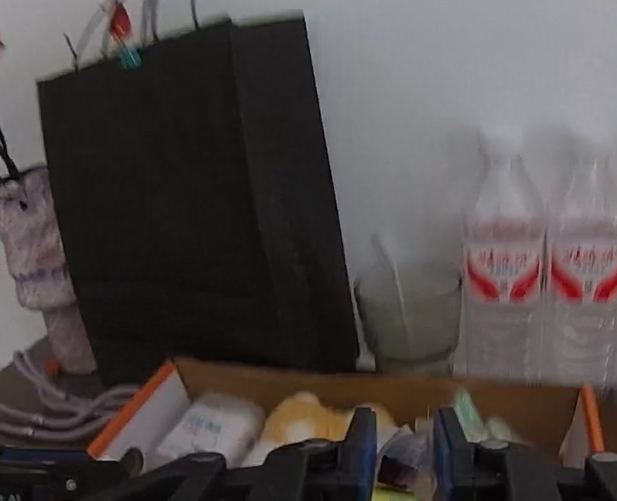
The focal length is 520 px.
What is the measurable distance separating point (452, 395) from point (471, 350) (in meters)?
0.07

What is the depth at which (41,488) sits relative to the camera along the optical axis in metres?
0.16

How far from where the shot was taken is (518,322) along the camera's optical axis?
1.158ft

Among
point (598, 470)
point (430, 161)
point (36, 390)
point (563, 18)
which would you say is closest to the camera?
point (598, 470)

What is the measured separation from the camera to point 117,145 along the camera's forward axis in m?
0.40

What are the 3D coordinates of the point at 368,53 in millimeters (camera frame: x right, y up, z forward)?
(42, 155, 383)

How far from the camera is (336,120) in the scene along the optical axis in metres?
0.42

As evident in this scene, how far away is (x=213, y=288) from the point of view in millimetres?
395

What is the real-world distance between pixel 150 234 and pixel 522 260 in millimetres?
286

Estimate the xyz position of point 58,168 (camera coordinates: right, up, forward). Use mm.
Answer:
(-235, 79, 438)

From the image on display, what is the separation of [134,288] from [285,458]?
1.260 feet

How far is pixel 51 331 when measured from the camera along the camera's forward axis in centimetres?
55.6

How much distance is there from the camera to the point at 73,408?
48.1 cm

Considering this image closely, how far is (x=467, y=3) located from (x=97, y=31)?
0.34 meters

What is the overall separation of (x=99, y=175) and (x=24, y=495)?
31.1cm

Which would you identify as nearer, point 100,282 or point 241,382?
point 241,382

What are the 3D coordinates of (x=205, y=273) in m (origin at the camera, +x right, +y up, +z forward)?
(-0.079, -0.017, 0.393)

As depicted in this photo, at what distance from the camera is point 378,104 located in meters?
0.40

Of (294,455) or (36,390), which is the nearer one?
(294,455)

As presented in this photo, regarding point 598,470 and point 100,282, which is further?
point 100,282

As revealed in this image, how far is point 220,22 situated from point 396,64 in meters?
0.14

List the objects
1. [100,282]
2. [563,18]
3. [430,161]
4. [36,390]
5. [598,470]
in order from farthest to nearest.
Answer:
[36,390] → [100,282] → [430,161] → [563,18] → [598,470]

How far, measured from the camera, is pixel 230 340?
40.8 centimetres
